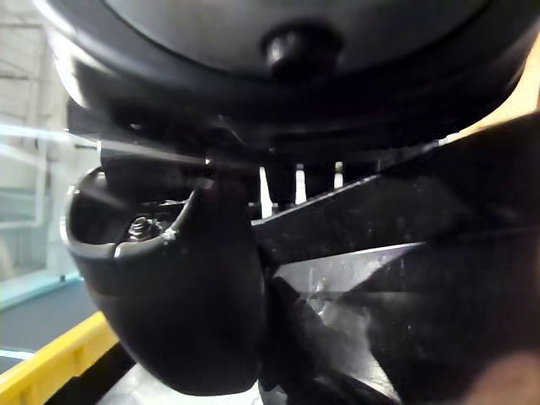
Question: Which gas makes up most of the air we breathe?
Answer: Nitrogen makes up most of the air.

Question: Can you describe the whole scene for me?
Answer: Black plastic and metal-looking parts fill most of the view, with a rounded housing across the top, a curved piece with a screw or spring inside it at the left, and angled black panels at the right. Behind them on the left is a yellow edge, along with a pale, blurry background. Light streaks cross the upper left, and a blurry skin-toned patch shows in the lower right corner.

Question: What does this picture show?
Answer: It shows a close-up of black mechanical-looking parts, with a yellow edge and a bright, blurry room behind them.

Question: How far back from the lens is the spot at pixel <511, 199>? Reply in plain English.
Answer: Relative to the camera, the spot at pixel <511, 199> sits at a depth of 0.065 m.

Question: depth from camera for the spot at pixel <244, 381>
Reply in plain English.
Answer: Looking through the camera, the spot at pixel <244, 381> is about 0.084 m away.

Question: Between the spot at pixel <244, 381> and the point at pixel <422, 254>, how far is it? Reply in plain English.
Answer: A string stretched from the point at pixel <422, 254> to the spot at pixel <244, 381> would measure 0.069 m.

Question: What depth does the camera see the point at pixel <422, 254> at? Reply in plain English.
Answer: The point at pixel <422, 254> appears at a camera distance of 0.070 m.

